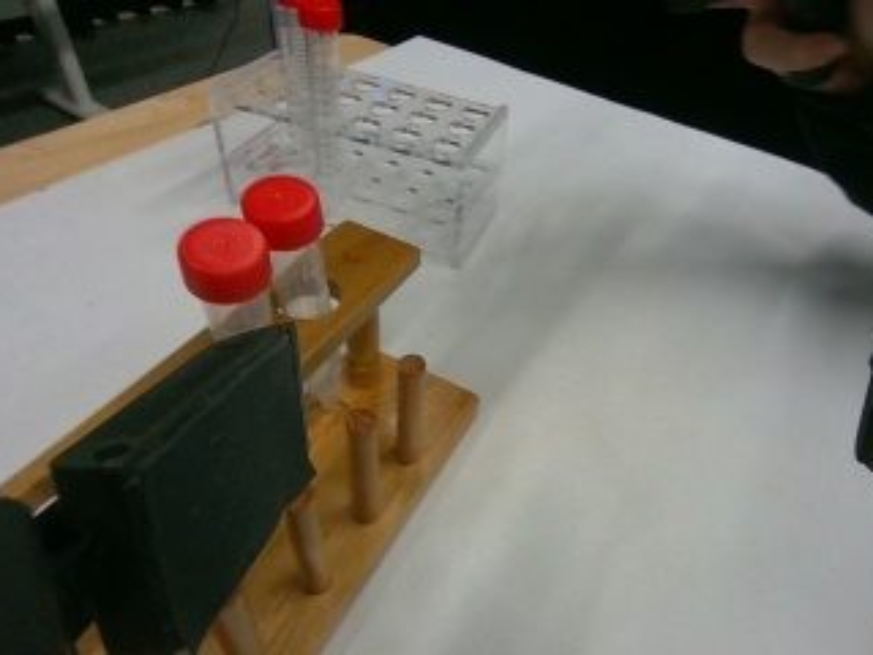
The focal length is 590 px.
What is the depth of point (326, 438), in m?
0.244
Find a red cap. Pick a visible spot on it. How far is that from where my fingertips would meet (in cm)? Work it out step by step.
Where the fingertips would meet: pixel (580, 362), depth ≈ 11.2 cm
Red cap: pixel (222, 252), depth ≈ 14.3 cm
Ahead = object depth - fingertip depth = 14.3 - 11.2 = 3.1 cm
Right of the fingertips ≈ -8.4 cm
Down from the fingertips ≈ -2.5 cm
Straight-line distance = √(ahead² + right² + down²) = √(3.1² + (-8.4)² + (-2.5)²) = 9.3 cm
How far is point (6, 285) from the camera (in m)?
0.298
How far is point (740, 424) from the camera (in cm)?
30.3
